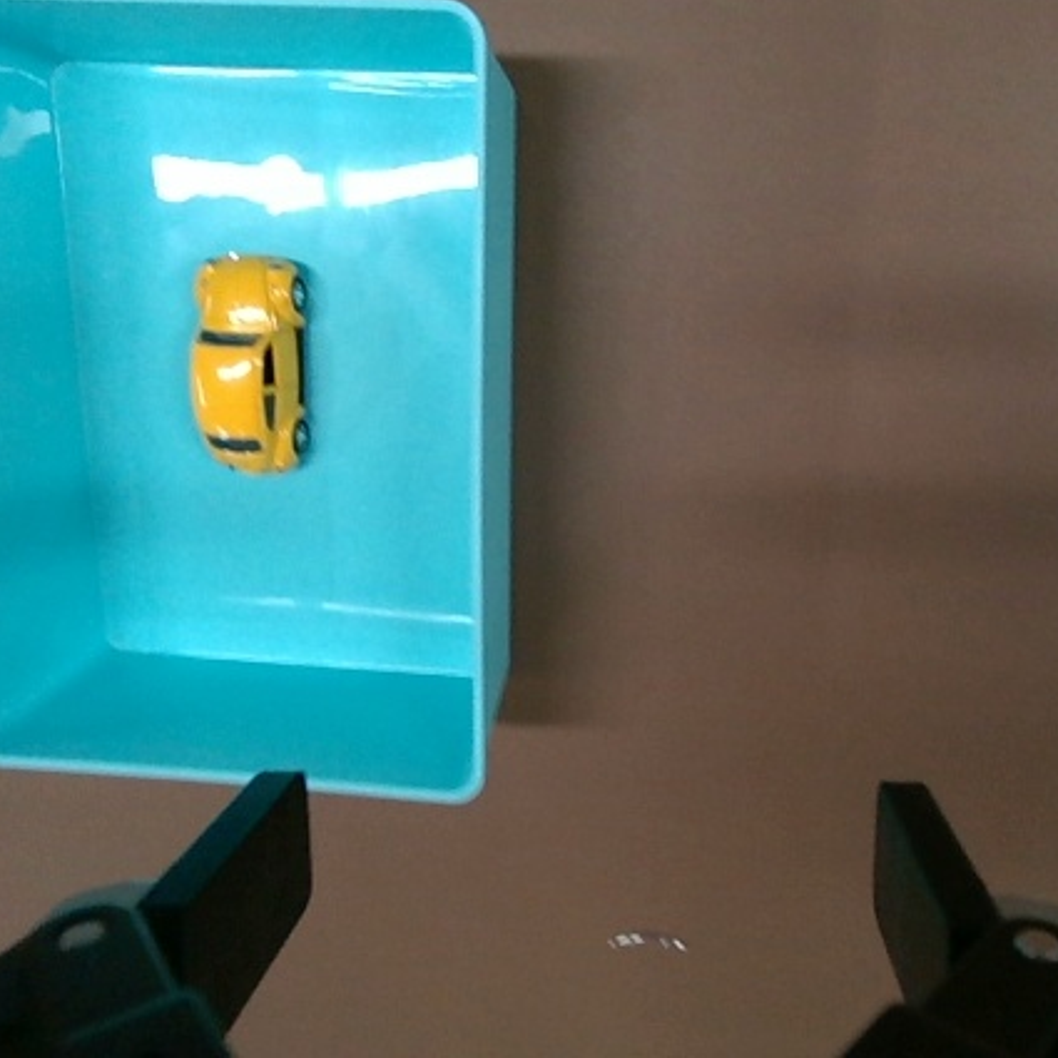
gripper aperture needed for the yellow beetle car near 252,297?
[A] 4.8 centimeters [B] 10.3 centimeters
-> [A]
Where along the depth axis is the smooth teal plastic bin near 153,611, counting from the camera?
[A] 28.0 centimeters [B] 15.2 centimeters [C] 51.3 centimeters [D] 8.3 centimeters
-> [C]
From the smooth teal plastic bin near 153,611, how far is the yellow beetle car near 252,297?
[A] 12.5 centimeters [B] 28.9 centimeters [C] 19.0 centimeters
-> [C]
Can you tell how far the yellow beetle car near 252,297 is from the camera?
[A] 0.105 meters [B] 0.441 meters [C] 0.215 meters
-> [B]
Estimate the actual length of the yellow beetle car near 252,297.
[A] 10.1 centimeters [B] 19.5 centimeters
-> [A]
